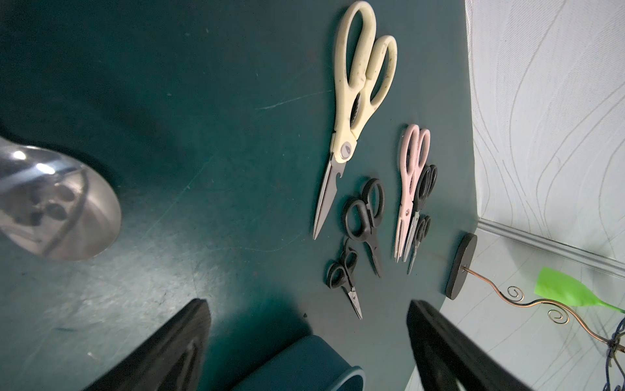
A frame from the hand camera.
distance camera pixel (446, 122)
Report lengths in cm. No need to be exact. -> 36 cm
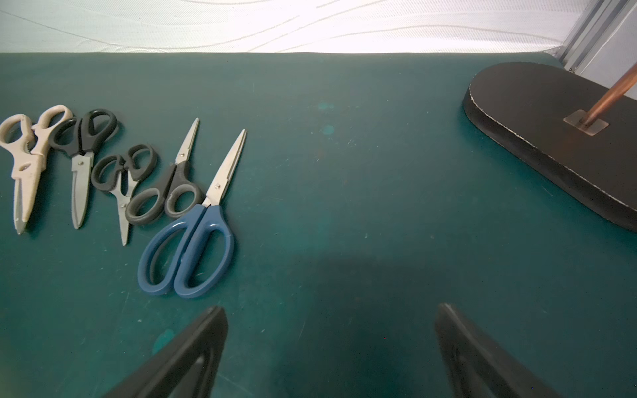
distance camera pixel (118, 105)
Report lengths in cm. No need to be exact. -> 32 cm
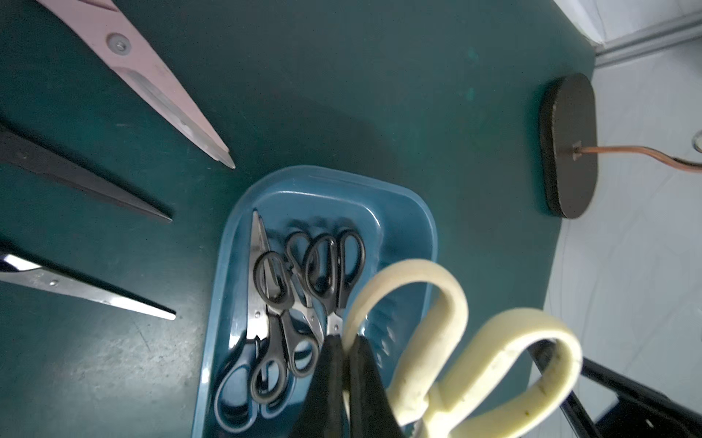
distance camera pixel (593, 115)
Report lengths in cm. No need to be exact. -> 39 cm
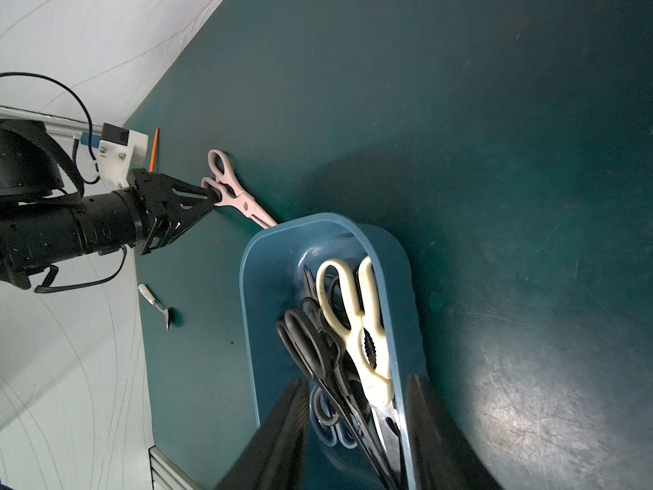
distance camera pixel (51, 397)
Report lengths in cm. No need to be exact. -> 59 cm
